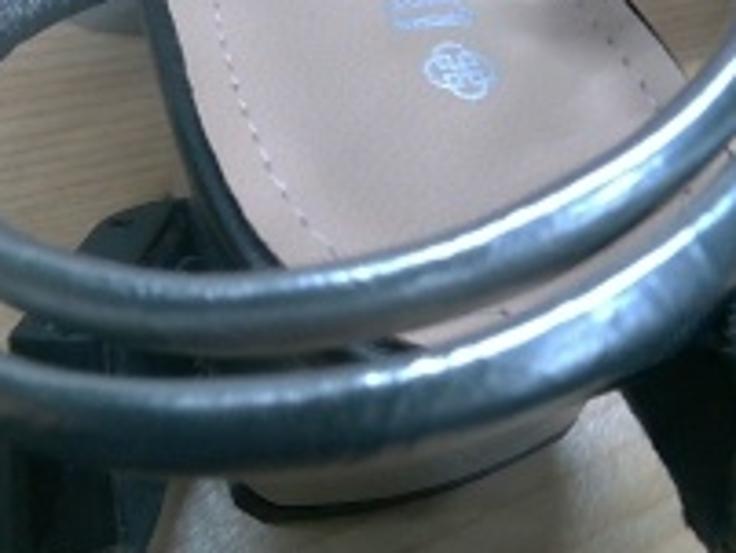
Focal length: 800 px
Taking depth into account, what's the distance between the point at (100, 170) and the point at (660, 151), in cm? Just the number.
9.1
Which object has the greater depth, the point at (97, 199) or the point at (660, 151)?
point at (97, 199)
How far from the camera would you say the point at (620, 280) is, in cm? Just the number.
5.6
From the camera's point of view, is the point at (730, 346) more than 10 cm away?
nope
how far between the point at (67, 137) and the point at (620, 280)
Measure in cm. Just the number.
9.9
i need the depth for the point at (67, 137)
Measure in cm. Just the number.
12.6
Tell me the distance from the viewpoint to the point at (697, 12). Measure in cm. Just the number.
17.1
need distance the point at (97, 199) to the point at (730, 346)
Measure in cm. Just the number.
9.1
